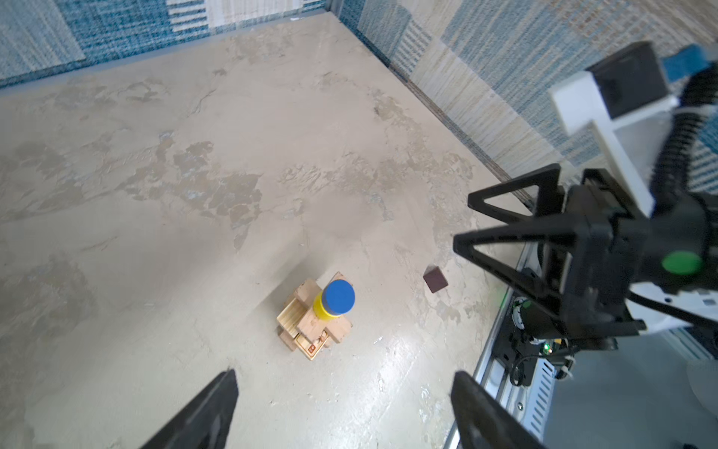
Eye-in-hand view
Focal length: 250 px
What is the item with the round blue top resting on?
It is resting on a small light-brown wooden object.
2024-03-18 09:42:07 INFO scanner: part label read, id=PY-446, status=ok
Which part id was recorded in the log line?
PY-446
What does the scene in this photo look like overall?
A camera looks down on a pale, worn surface with brownish patches, bordered by blue and white patterned material. A small wooden object with a blue and yellow cylindrical item sits on the surface, and a small dark square lies off to the right. A robot arm with a black gripper reaches in from the right, and two blurred dark fingertips show at the bottom edge.
Along the approach direction, how far is the yellow cylinder seen at (322, 311) past the fingertips?
5.0 inches
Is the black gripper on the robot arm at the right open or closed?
The black gripper is open.
